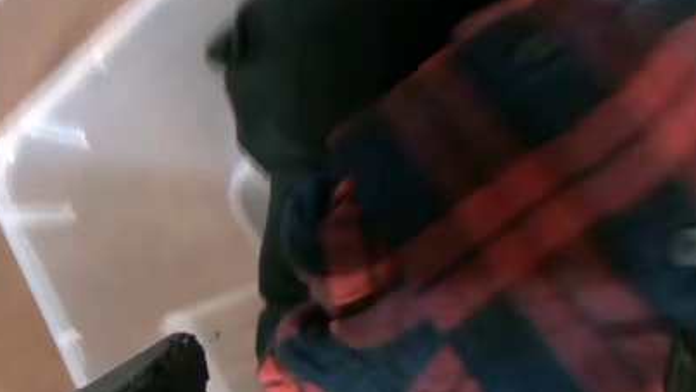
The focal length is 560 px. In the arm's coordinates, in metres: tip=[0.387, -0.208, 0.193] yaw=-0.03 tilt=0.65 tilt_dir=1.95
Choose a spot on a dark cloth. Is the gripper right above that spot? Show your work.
Dark cloth: at (669, 154)
Spot straight below the gripper: (494, 304)
Error right in the picture ~ 0.053 m
Error up in the picture ~ 0.046 m
Picture right, in the arm's axes = (cos(yaw), sin(yaw)) = (cos(-0.03), sin(-0.03)) = (1.000, -0.030)
Picture up, in the arm's axes = (-sin(yaw), cos(yaw)) = (0.030, 1.000)
Move = error right * picture right + error up * picture up = 0.053 * (1.000, -0.030) + 0.046 * (0.030, 1.000) = (0.054, 0.044) m
New position = tip + move = (0.387, -0.208) + (0.054, 0.044) = (0.441, -0.164) m
Distance to move = sqrt(0.054**2 + 0.044**2) = 0.070 m
Lined up (within 0.02 m)? 0.070 >= 0.02, so no
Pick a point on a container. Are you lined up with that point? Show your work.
Container: at (128, 194)
Spot straight below the gripper: (494, 304)
Error right in the picture ~ -0.189 m
Error up in the picture ~ 0.038 m
Picture right, in the arm's axes = (cos(yaw), sin(yaw)) = (cos(-0.03), sin(-0.03)) = (1.000, -0.030)
Picture up, in the arm's axes = (-sin(yaw), cos(yaw)) = (0.030, 1.000)
Move = error right * picture right + error up * picture up = -0.189 * (1.000, -0.030) + 0.038 * (0.030, 1.000) = (-0.188, 0.044) m
New position = tip + move = (0.387, -0.208) + (-0.188, 0.044) = (0.199, -0.164) m
Distance to move = sqrt((-0.188)**2 + 0.044**2) = 0.193 m
Lined up (within 0.02 m)? 0.193 >= 0.02, so no
